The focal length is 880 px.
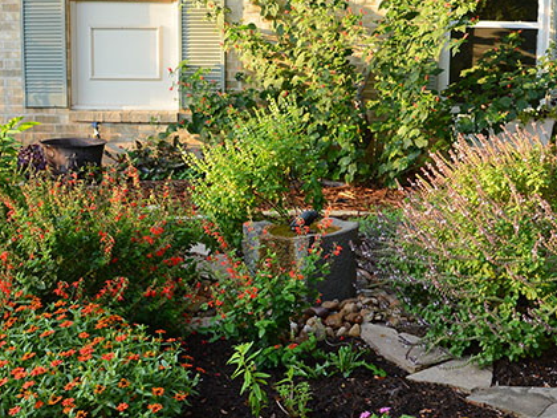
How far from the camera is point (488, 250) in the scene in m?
3.90

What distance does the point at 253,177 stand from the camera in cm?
484

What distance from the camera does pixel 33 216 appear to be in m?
3.78

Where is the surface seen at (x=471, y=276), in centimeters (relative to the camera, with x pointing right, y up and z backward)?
(86, -30, -394)

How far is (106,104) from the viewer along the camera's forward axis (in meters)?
8.73

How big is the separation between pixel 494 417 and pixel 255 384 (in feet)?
3.08

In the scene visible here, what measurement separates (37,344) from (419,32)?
4.95 meters

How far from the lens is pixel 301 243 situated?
453cm

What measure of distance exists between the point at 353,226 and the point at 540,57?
4275 millimetres

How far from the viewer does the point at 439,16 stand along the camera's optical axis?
23.8 feet

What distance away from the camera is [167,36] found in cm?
863

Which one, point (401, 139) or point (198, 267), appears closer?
point (198, 267)

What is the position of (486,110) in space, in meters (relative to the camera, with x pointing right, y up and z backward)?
(1.74, 0.82, -7.38)

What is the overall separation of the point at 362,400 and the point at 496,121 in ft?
14.3

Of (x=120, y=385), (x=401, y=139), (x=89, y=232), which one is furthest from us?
(x=401, y=139)

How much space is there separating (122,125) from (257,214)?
3933mm

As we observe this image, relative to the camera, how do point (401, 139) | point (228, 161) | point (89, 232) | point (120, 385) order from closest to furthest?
point (120, 385)
point (89, 232)
point (228, 161)
point (401, 139)

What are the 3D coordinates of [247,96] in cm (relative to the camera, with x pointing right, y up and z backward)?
(-29, 103, -812)

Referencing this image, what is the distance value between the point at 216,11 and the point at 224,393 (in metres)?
5.34

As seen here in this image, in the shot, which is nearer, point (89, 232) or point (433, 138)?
point (89, 232)

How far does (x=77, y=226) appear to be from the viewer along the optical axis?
389cm

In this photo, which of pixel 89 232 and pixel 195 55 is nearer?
pixel 89 232

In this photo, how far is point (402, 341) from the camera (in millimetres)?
4036
